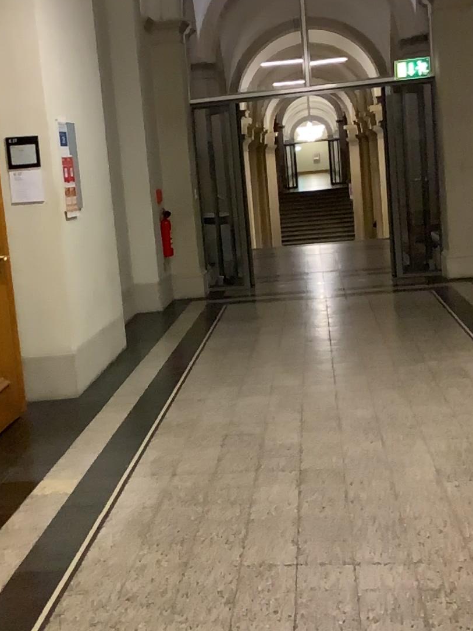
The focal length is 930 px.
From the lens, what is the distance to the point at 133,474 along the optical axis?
443 cm

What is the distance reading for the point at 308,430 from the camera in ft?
16.1

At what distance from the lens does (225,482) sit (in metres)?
4.23

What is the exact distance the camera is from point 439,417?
16.2 ft

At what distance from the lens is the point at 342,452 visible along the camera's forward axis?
4.52 metres
